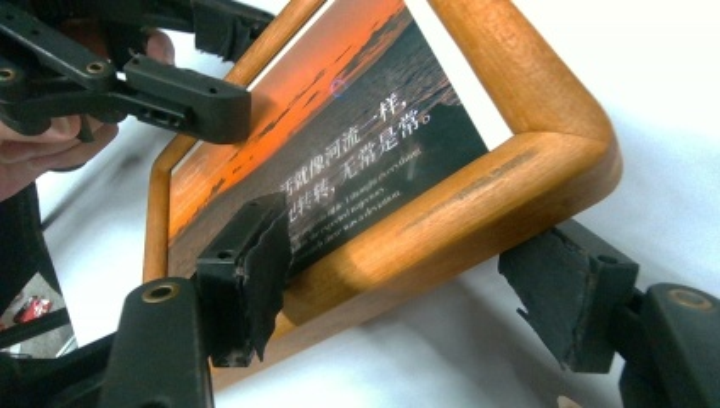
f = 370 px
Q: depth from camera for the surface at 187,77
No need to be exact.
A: Roughly 0.12 m from the viewpoint.
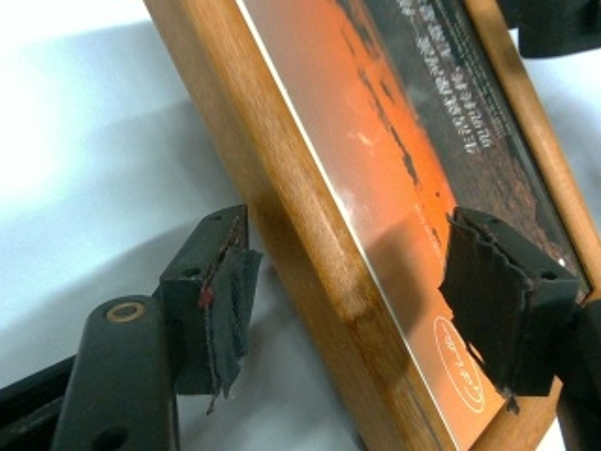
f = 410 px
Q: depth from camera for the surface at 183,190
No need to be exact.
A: Roughly 0.13 m from the viewpoint.
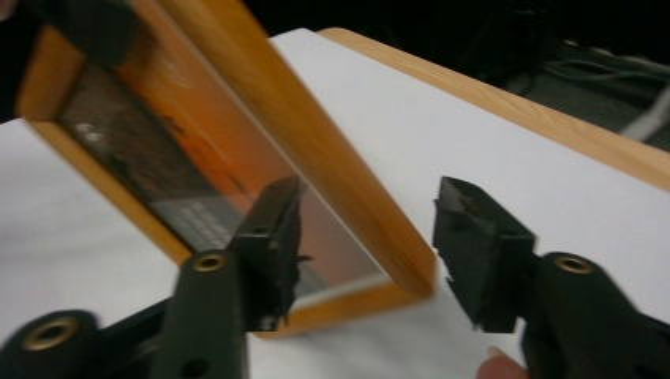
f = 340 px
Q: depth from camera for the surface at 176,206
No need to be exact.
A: Roughly 0.17 m from the viewpoint.
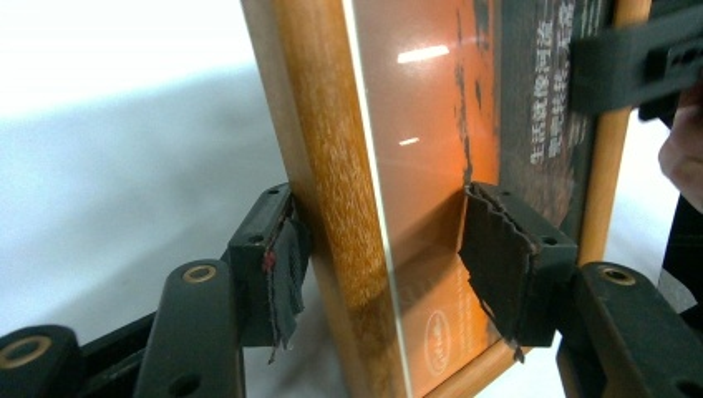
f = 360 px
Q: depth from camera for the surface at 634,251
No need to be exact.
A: Roughly 0.28 m from the viewpoint.
